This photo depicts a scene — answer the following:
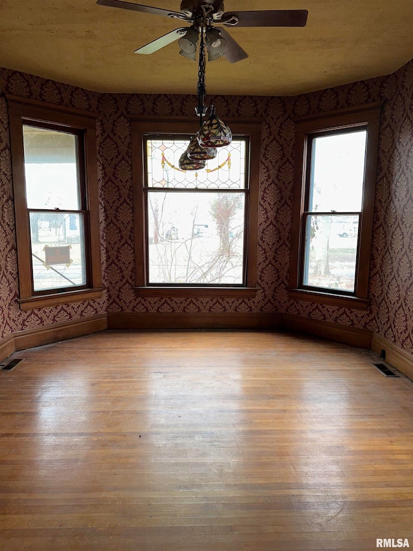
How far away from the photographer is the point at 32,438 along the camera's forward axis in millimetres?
2439

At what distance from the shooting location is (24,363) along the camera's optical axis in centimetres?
371

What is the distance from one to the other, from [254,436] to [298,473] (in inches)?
16.4

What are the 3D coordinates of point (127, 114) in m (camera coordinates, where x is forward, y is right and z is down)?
(4.54, -1.00, -2.04)

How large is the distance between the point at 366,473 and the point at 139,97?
4520 mm

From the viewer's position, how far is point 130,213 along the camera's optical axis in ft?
15.4

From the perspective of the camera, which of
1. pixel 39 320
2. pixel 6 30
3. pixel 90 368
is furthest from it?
pixel 39 320

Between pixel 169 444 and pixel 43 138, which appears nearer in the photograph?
pixel 169 444

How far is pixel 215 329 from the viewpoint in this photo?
16.2ft

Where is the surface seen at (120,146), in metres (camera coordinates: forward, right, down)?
(4.59, -1.10, -1.64)

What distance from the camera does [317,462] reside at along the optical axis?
2205 millimetres

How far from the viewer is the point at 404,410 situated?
2.82 meters

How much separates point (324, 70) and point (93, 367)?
3.83 m

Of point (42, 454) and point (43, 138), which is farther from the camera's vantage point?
point (43, 138)

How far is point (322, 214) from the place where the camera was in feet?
14.5

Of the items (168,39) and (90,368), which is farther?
(90,368)

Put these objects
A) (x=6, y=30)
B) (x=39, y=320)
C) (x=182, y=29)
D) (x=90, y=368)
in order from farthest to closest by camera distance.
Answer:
(x=39, y=320) → (x=90, y=368) → (x=6, y=30) → (x=182, y=29)

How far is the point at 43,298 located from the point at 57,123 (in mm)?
2038

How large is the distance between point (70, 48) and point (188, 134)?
1.70 m

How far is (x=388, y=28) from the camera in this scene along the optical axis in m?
2.83

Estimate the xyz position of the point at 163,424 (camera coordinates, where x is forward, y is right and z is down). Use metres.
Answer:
(2.61, -0.31, 1.08)

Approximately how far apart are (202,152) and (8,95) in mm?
2482

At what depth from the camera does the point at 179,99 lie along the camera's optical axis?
4.51 meters
